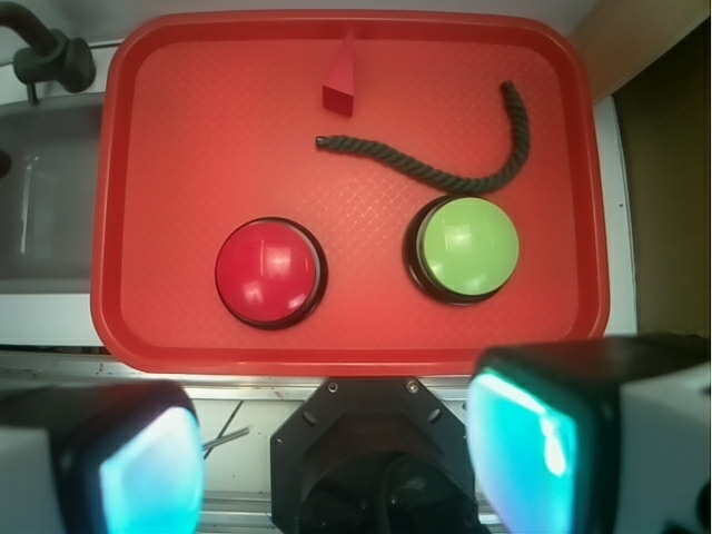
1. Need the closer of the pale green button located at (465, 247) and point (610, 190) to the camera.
pale green button located at (465, 247)
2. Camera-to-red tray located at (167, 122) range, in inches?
11.9
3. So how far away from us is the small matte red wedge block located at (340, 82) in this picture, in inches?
11.1
